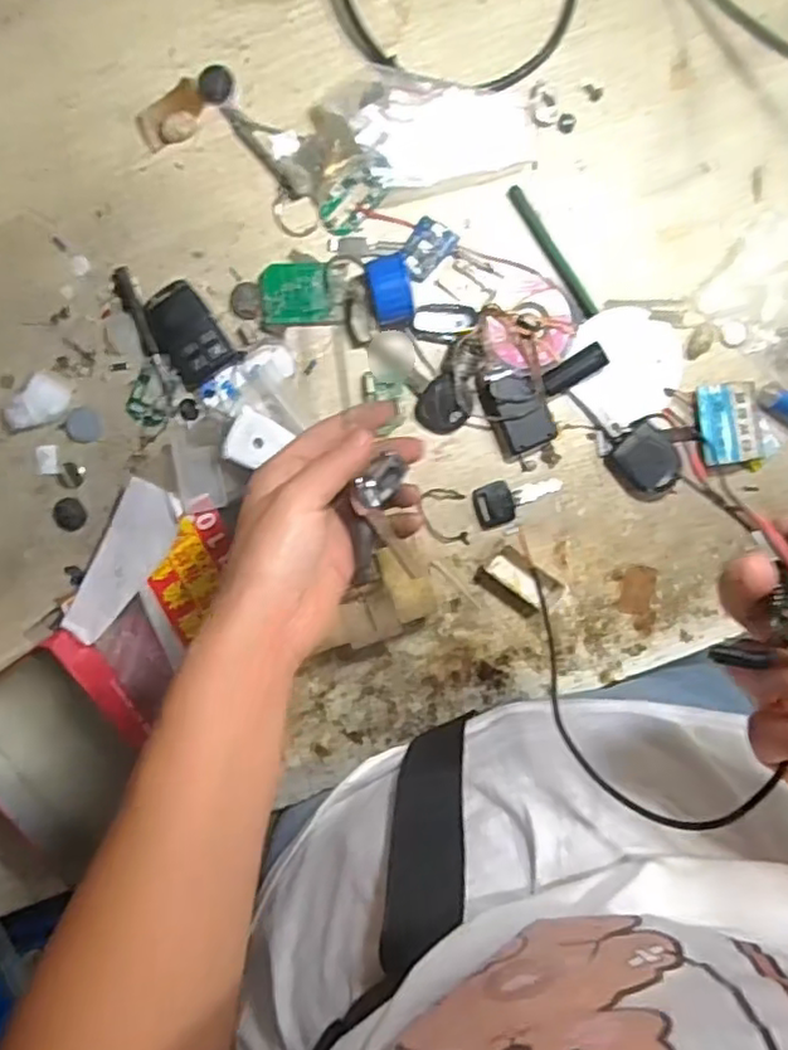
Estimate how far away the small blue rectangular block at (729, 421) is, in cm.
42.4
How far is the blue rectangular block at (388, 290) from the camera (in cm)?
39.5
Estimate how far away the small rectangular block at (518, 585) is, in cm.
43.2
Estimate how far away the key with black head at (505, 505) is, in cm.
42.8
